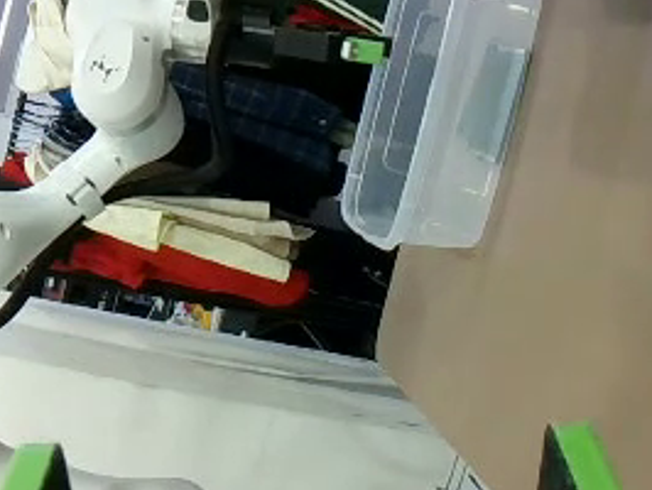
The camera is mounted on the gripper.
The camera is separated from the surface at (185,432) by 1025 mm.
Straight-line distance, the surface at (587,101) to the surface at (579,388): 230 mm.
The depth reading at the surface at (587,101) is 695 mm.
